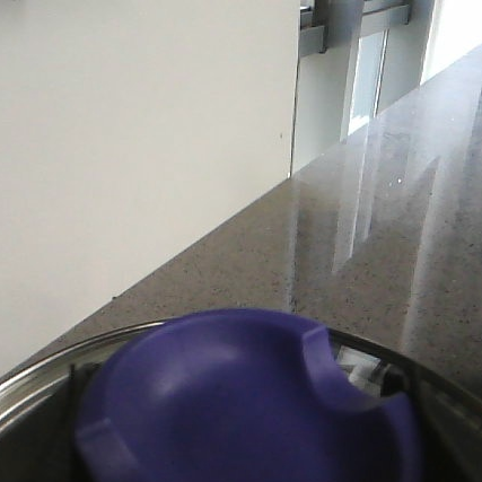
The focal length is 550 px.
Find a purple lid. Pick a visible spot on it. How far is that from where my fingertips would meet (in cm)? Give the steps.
Where the fingertips would meet: pixel (244, 406), depth: about 11.6 cm
Purple lid: pixel (225, 428), depth: about 10.0 cm
Ahead = object depth - fingertip depth = 10.0 - 11.6 = -1.6 cm
Right of the fingertips: about -0.3 cm
Down from the fingertips: about -0.1 cm
Total distance = sqrt(ahead^2 + right^2 + down^2) = sqrt((-1.6)^2 + (-0.3)^2 + (-0.1)^2) = 1.6 cm
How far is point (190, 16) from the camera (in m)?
0.47
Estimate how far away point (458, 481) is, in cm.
9.0
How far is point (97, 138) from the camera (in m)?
0.41
